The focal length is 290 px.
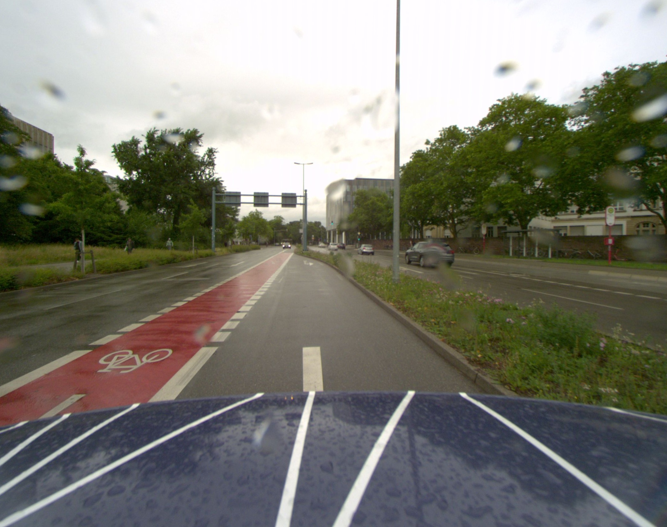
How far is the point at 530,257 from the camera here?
92.4ft

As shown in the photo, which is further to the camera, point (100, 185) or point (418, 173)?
point (418, 173)

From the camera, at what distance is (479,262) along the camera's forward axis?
26.4 meters

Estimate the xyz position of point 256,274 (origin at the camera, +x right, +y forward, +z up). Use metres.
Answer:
(-4.09, 15.21, -0.58)

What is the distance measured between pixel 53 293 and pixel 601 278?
952 inches

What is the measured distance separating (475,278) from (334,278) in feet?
21.9

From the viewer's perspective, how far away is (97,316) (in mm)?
6725

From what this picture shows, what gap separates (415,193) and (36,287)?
37697 mm

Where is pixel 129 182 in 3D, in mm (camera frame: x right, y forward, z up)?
(-26619, 35697, 10555)

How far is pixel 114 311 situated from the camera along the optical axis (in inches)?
285

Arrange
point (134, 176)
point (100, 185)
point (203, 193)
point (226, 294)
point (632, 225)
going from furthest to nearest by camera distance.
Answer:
point (632, 225)
point (203, 193)
point (134, 176)
point (100, 185)
point (226, 294)

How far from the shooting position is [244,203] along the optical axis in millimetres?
33302

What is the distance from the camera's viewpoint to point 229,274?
15.7 metres

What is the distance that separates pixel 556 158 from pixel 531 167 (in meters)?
3.40

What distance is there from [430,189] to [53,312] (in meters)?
40.7

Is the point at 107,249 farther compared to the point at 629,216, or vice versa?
the point at 629,216

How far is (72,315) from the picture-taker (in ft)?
22.4

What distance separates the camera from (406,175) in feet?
144

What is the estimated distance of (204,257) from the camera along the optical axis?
2750 centimetres

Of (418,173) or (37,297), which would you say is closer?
(37,297)

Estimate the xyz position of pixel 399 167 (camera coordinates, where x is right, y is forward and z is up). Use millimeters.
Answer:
(2061, 9373, 3067)

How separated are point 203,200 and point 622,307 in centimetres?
4927

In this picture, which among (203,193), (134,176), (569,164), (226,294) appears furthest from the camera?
(203,193)
